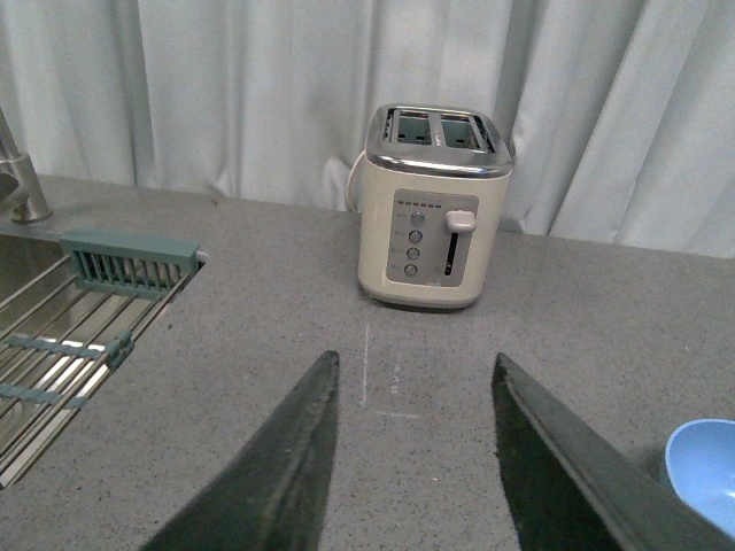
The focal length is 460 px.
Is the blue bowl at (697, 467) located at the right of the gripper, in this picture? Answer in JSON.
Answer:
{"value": true}
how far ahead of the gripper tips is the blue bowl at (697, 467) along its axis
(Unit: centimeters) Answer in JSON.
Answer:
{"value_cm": 15.9}
